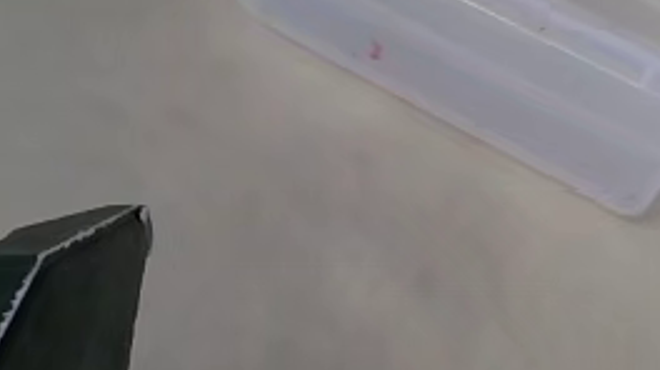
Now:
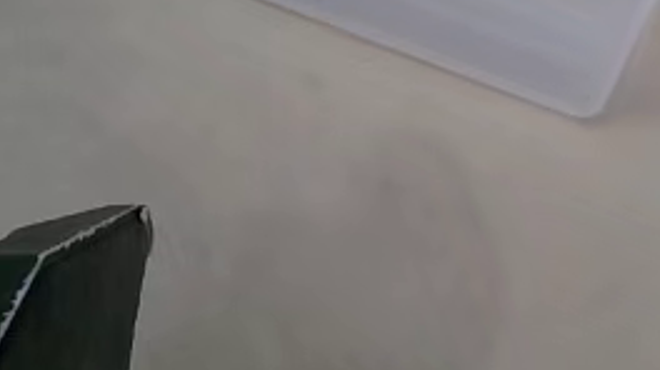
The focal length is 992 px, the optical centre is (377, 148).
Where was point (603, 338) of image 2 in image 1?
out of view
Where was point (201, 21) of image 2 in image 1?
[254, 79]
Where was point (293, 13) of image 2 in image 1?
[349, 78]
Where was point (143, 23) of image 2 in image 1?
[196, 77]
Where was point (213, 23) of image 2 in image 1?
[267, 82]
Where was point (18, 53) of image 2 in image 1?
[69, 98]
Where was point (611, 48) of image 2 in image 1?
out of view
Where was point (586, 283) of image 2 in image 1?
out of view
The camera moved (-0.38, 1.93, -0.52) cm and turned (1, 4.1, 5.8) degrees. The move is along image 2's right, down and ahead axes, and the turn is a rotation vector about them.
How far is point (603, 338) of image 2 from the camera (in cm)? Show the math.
Same point in image 1: out of view, so can't triangulate
Depth ~ 17.2 cm
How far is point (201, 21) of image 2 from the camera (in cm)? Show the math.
Same point in image 1: (254, 79)
Lens distortion: small
With the camera's turn undone = (254, 79) rotated by (-1, -4.1, -5.8) degrees = (176, 112)
Shift in y = 112 - 21 = 91 px
Pixels from centre = 112 - 148 = -36 px
Depth = (focal length * move down - pixels from centre * move ahead) / shift = (992 * 1.93 - (-36) * (-0.52)) / 91 = (1914.56 - 18.72) / 91 = 1895.84 / 91 = 20.8 cm
